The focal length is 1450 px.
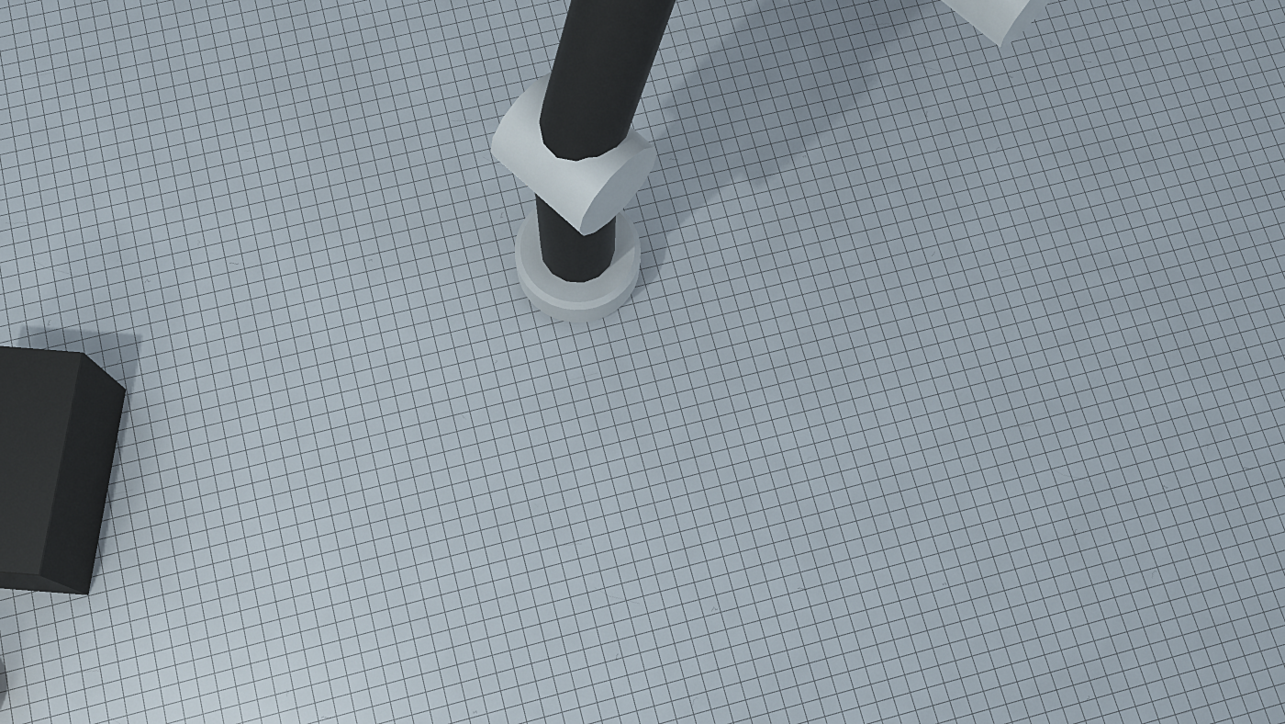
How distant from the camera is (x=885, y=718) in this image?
36.56 inches

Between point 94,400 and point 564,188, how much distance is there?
0.345m

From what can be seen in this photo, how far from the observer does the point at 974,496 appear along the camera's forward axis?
3.189 ft

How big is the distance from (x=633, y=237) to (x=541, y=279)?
0.227 ft

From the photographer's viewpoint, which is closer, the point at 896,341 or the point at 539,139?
the point at 539,139

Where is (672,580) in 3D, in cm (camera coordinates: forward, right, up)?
(95.0, 2.0, -14.3)

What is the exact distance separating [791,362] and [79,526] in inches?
18.67

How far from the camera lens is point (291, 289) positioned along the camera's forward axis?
1.000m

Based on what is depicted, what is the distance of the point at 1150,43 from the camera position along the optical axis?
3.525 feet

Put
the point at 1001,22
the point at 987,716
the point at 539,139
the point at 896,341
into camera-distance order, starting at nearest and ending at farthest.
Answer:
the point at 1001,22, the point at 539,139, the point at 987,716, the point at 896,341

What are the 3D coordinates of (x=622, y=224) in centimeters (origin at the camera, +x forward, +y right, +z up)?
(98.3, -1.3, 9.3)

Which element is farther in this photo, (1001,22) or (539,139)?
(539,139)

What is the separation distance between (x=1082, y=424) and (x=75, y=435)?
25.79 inches

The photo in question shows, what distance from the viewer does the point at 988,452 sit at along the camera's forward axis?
3.219 ft

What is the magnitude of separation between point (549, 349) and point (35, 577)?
0.352 metres

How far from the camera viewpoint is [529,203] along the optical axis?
1.023 m

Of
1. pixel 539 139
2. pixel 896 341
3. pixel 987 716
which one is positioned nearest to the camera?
pixel 539 139

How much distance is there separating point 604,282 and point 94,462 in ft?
1.141

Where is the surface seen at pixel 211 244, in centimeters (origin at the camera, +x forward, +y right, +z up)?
(100.8, -29.9, 8.1)

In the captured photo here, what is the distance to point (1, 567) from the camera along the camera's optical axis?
855 millimetres

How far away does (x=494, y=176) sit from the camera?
102.8 cm

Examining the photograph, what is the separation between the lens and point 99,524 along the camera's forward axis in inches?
37.22
